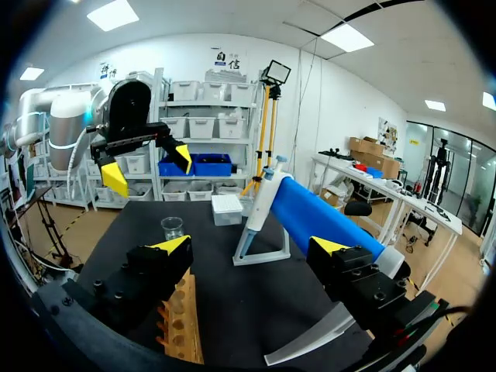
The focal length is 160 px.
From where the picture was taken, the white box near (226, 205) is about 0.594 metres away.
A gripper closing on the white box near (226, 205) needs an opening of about 0.102 metres.
